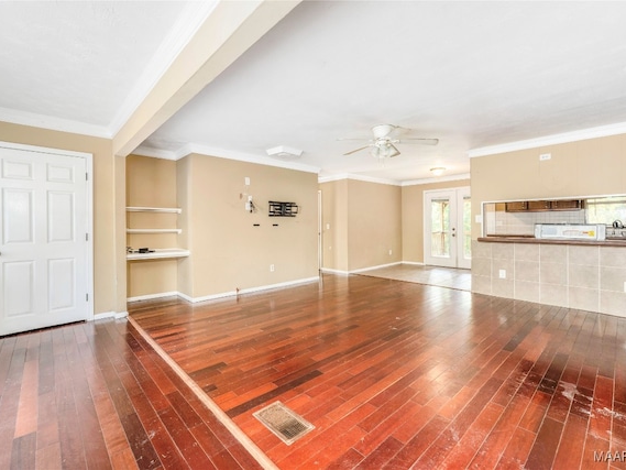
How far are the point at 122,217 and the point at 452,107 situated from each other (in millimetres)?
4421

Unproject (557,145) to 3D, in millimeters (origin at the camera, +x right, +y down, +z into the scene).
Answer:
(3610, -1319, 4406)

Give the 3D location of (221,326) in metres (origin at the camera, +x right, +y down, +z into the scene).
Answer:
(-1.12, 1.11, 3.63)

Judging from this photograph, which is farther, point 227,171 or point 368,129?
point 227,171

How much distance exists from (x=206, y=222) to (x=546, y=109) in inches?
190

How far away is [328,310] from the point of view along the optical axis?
425 centimetres

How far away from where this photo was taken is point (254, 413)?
6.45 ft

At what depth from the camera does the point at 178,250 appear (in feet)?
16.3

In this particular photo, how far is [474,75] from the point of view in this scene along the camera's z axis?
103 inches

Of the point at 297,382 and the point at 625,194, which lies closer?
the point at 297,382

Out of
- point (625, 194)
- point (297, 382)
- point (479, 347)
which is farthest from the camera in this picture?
point (625, 194)

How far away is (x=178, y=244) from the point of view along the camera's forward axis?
5183 millimetres

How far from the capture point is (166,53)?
2202 mm

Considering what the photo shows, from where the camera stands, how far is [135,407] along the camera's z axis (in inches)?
80.0

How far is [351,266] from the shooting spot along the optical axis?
7405mm

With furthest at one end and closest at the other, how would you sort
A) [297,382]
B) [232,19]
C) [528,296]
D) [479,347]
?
[528,296] > [479,347] > [297,382] > [232,19]

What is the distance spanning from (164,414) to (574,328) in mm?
4286

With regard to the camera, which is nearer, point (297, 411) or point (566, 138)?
point (297, 411)

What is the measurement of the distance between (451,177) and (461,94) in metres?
5.44

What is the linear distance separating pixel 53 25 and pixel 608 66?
13.9ft

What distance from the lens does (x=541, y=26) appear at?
2.00 m

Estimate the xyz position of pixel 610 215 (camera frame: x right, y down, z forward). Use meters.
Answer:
(4.22, -0.28, 4.24)

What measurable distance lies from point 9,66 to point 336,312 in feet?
13.5
